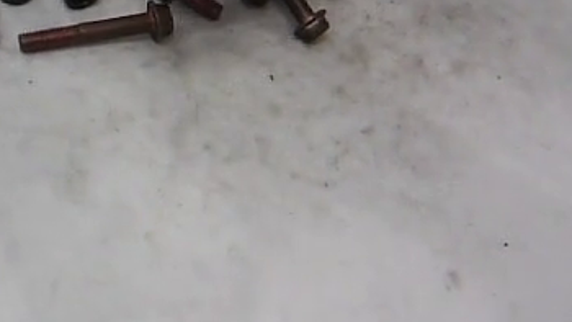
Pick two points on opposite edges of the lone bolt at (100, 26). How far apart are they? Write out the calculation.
Real size ≈ 7.1 cm
Opposite edges: (21, 35), (172, 19)
Apparent size = sqrt((172 - 21)^2 + (35 - 19)^2) = 152 px
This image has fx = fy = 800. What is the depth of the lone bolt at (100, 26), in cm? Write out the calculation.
Distance = focal length * real size / apparent size = 800 * 7.1 / 152 = 37.4 cm
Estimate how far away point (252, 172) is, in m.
0.376
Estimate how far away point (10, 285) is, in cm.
32.3
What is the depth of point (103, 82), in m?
0.381
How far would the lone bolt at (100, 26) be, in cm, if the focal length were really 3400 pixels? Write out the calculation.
Distance = focal length * real size / apparent size = 3400 * 7.1 / 152 = 158.8 cm
